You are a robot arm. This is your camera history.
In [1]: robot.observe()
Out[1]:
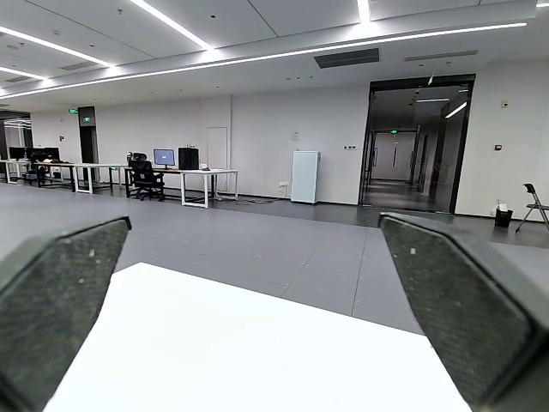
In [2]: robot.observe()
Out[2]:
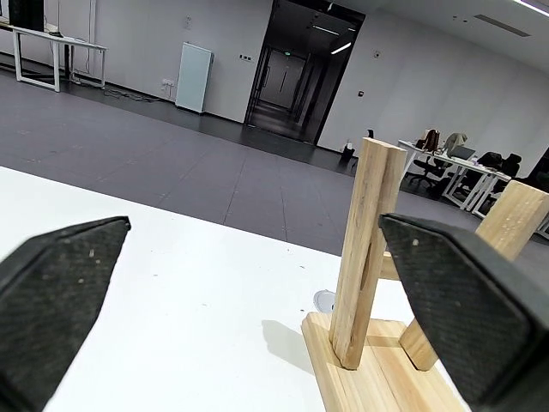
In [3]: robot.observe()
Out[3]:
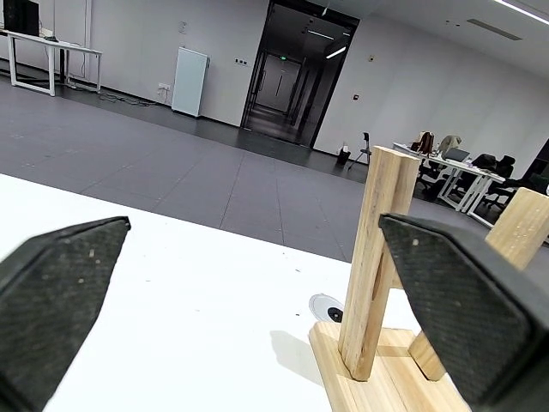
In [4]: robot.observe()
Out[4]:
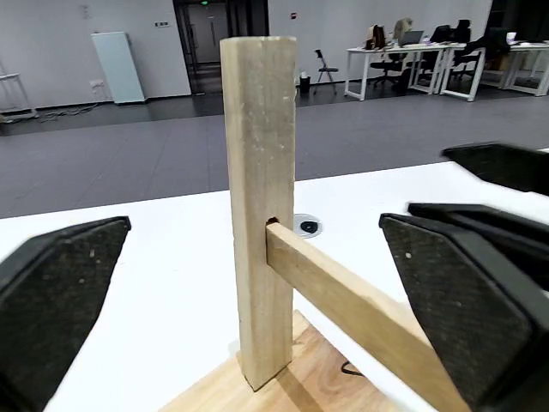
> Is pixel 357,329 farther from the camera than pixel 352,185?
no
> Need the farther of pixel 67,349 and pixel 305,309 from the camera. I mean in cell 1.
pixel 305,309
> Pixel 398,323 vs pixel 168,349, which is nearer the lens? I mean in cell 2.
pixel 168,349
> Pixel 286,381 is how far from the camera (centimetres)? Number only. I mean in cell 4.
21.0
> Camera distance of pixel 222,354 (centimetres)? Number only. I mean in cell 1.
38.0
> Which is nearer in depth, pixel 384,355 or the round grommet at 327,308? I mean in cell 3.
pixel 384,355
